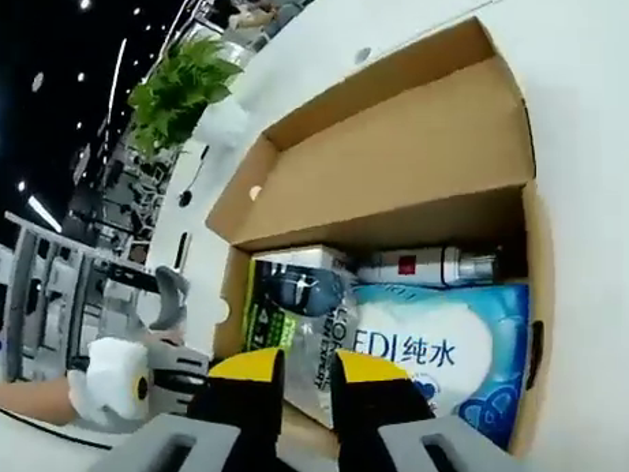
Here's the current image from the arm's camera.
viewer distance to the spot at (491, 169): 120 mm.
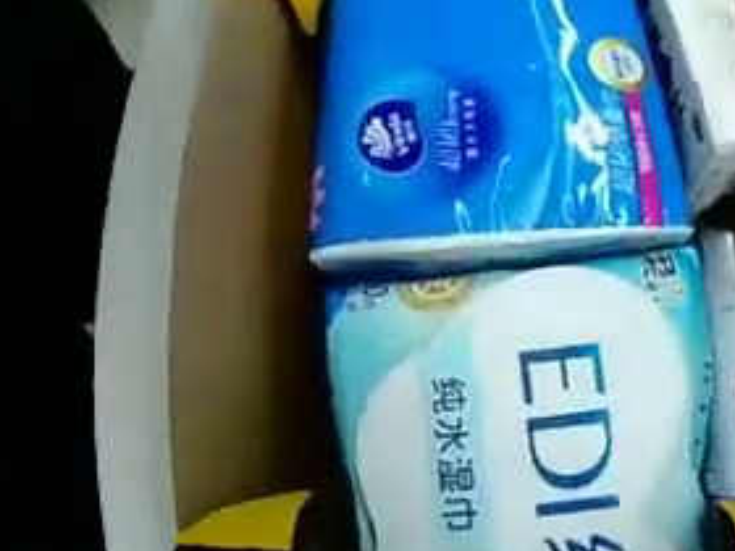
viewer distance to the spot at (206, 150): 123 mm.
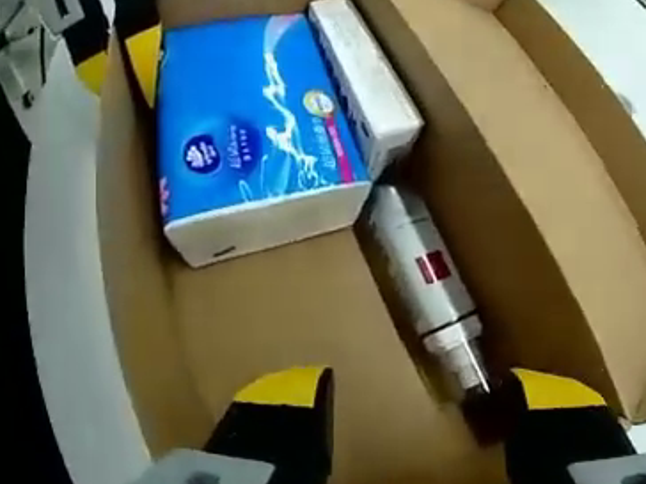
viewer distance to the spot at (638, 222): 194 mm.
